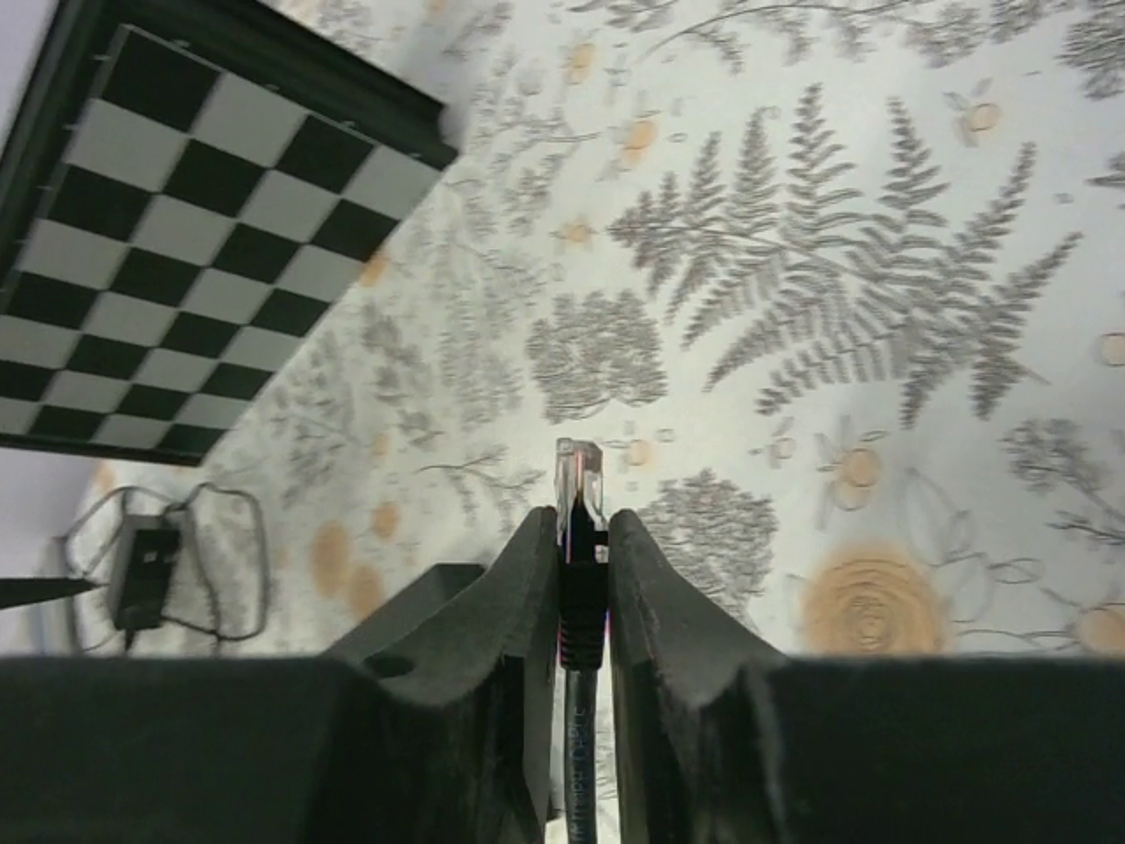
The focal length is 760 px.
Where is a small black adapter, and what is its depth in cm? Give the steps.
Pixel: (150, 540)
Opposite edges: (127, 631), (156, 515)
Size in the image = √((156 - 127)² + (631 - 515)²) = 120 px
Real size ≈ 8.2 cm
Distance = focal length × real size / size in the image = 760 × 8.2 / 120 = 51.9 cm
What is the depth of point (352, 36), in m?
0.470
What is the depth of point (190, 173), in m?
0.334
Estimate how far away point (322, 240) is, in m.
0.390
